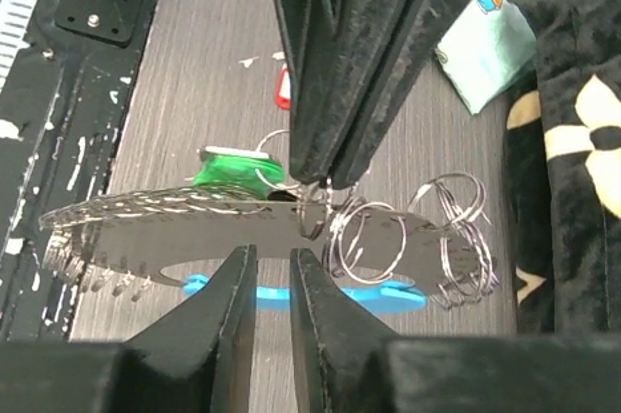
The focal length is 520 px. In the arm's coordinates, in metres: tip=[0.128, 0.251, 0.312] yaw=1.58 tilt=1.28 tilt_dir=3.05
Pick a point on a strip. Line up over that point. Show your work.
Strip: at (194, 227)
Spot straight below the gripper: (157, 356)
Offset right in the picture ≈ -0.020 m (measured parallel to the ground, though from here the point appears right of the landing spot)
Offset up in the picture ≈ 0.014 m
Picture right, in the arm's axes = (cos(yaw), sin(yaw)) = (cos(1.58), sin(1.58)) = (-0.009, 1.000)
Picture up, in the arm's axes = (-sin(yaw), cos(yaw)) = (-1.000, -0.009)
Move = offset right * picture right + offset up * picture up = -0.020 * (-0.009, 1.000) + 0.014 * (-1.000, -0.009) = (-0.014, -0.020) m
Target = tip + move = (0.128, 0.251) + (-0.014, -0.020) = (0.114, 0.231) m
Length of the move = sqrt((-0.014)^2 + (-0.020)^2) = 0.024 m
Lined up before the move (within 0.02 m)? 0.024 >= 0.02, so no
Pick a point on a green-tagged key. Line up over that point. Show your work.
Green-tagged key: at (237, 166)
Spot straight below the gripper: (157, 356)
Offset right in the picture ≈ -0.012 m (measured parallel to the ground, though from here the point appears right of the landing spot)
Offset up in the picture ≈ 0.028 m
Picture right, in the arm's axes = (cos(yaw), sin(yaw)) = (cos(1.58), sin(1.58)) = (-0.009, 1.000)
Picture up, in the arm's axes = (-sin(yaw), cos(yaw)) = (-1.000, -0.009)
Move = offset right * picture right + offset up * picture up = -0.012 * (-0.009, 1.000) + 0.028 * (-1.000, -0.009) = (-0.028, -0.012) m
Target = tip + move = (0.128, 0.251) + (-0.028, -0.012) = (0.100, 0.239) m
Length of the move = sqrt((-0.028)^2 + (-0.012)^2) = 0.030 m
Lined up before the move (within 0.02 m)? 0.030 >= 0.02, so no
